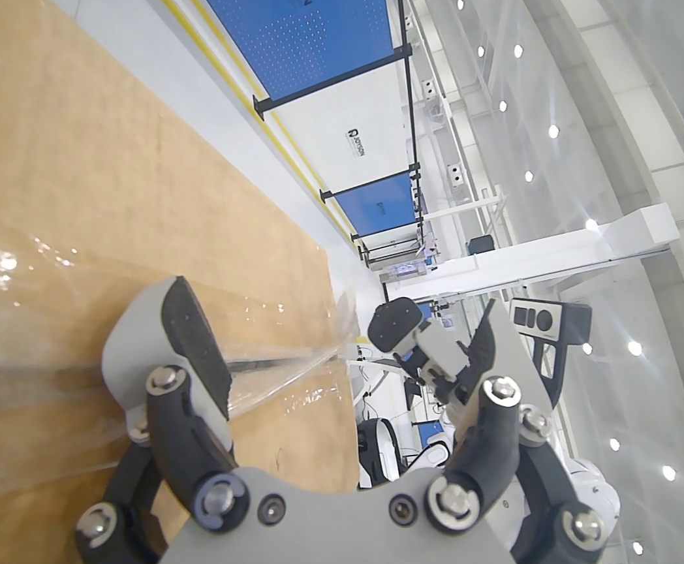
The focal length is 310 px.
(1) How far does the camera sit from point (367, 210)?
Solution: Roughly 4.12 m.
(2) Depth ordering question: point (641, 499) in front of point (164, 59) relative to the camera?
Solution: No.
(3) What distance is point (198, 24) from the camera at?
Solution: Roughly 1.68 m.
